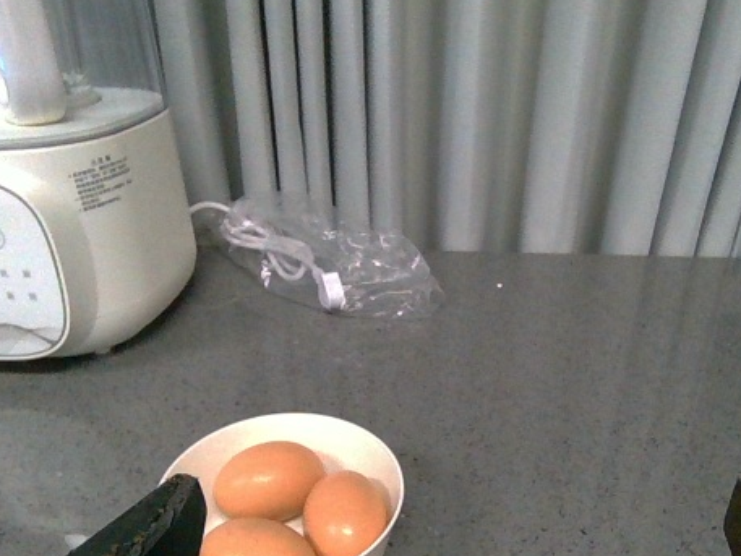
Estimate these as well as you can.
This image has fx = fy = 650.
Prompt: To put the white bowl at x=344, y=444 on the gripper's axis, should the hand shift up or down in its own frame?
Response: down

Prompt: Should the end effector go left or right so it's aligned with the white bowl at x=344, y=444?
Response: left

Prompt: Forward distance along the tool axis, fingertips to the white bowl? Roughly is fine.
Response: 21 cm

